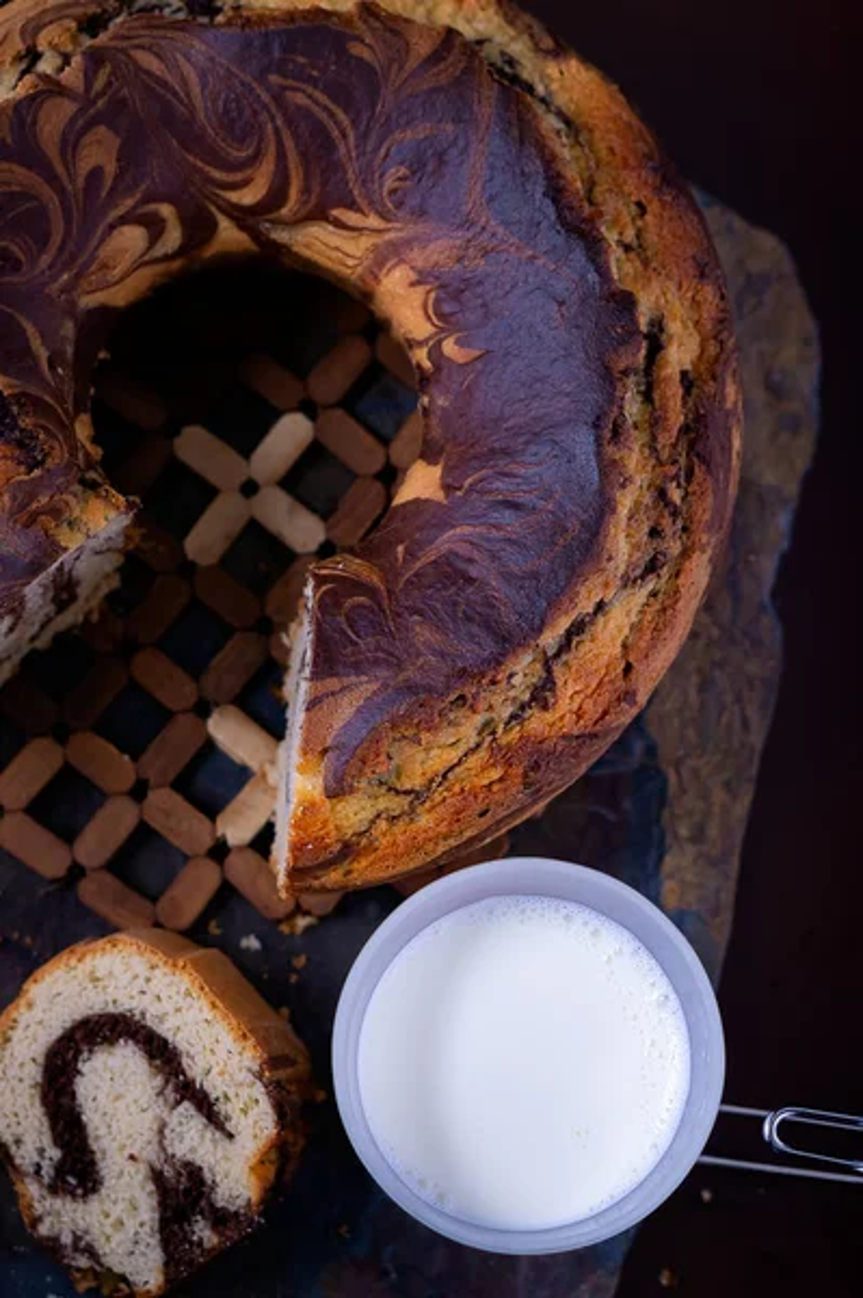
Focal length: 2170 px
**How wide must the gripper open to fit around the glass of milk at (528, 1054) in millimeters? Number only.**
85

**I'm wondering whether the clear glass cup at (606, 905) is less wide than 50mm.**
No.

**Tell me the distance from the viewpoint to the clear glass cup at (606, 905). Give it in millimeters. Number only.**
473

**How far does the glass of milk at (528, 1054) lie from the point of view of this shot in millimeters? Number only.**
467

